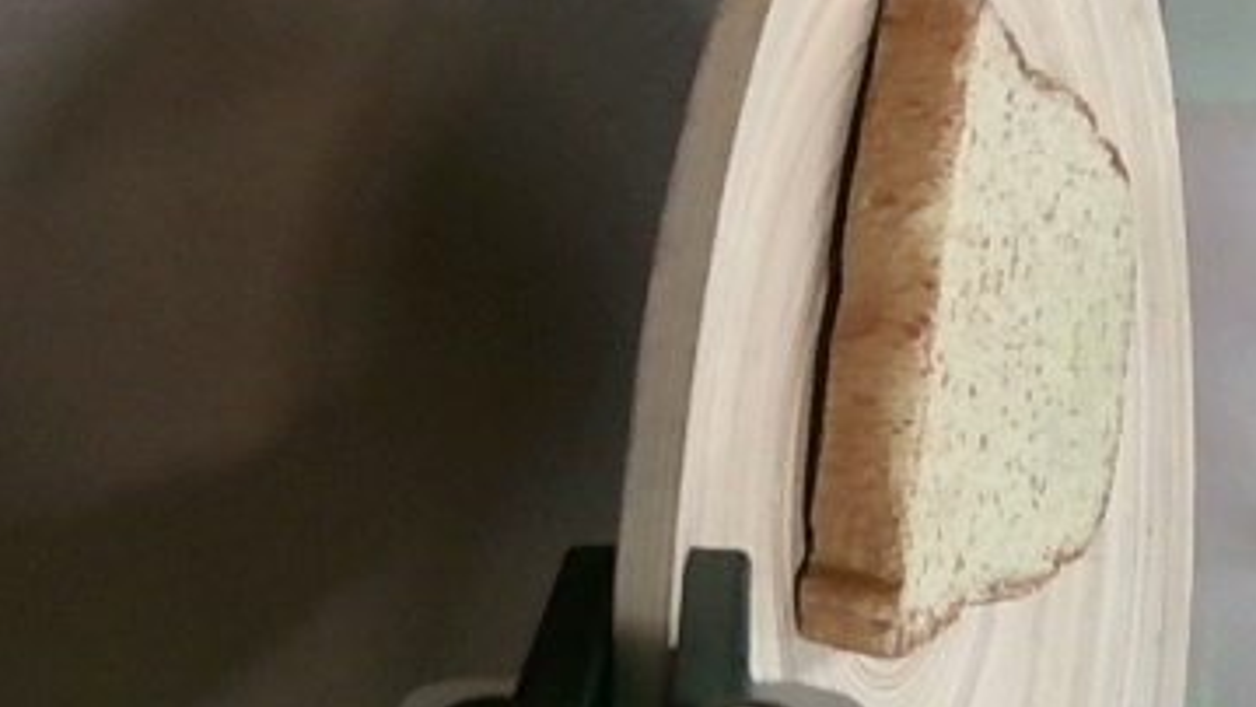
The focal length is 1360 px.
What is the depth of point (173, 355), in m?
0.198
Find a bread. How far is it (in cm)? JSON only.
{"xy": [1005, 330], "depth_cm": 23.0}
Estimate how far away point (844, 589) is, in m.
0.203
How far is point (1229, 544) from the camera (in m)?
1.023
